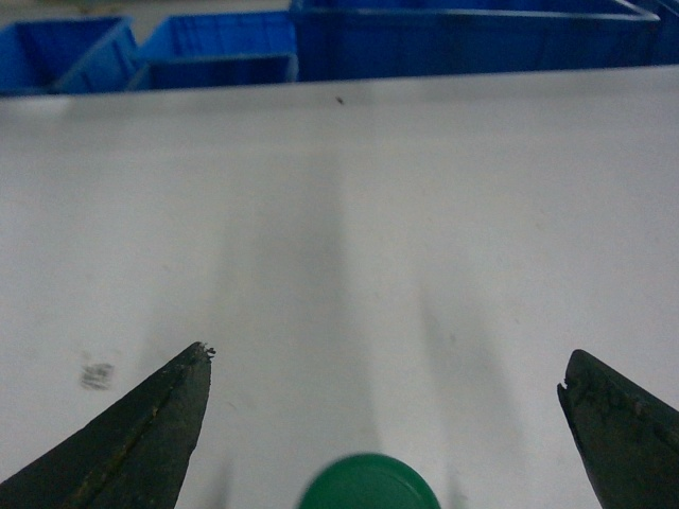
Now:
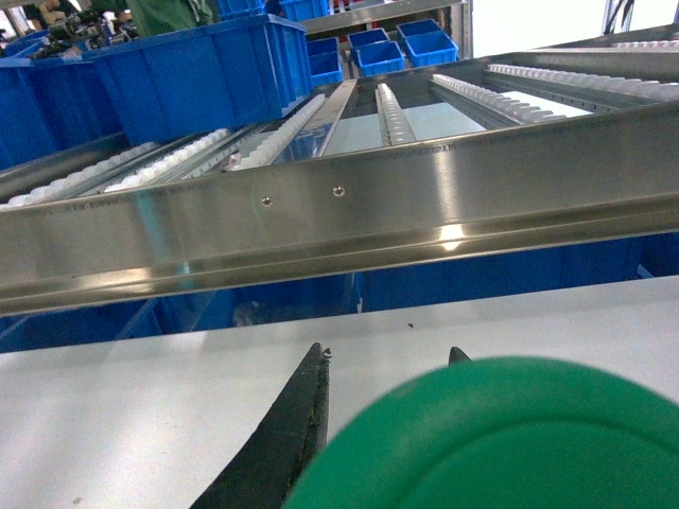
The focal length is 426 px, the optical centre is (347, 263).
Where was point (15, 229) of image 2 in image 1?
out of view
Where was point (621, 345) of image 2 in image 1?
[589, 136]
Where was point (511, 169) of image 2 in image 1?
out of view
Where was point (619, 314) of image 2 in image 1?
[593, 103]
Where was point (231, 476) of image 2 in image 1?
on the gripper
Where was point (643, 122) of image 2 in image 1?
out of view
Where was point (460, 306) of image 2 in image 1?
[406, 84]
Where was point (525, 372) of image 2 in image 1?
on the gripper
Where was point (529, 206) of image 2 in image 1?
out of view
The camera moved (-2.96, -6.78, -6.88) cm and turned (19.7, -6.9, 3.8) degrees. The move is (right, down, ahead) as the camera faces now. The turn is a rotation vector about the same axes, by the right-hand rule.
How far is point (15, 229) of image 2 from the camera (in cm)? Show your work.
In image 1: out of view, so can't triangulate
Depth ≈ 34.8 cm
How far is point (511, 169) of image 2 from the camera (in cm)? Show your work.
In image 1: out of view, so can't triangulate
Depth ≈ 30.5 cm
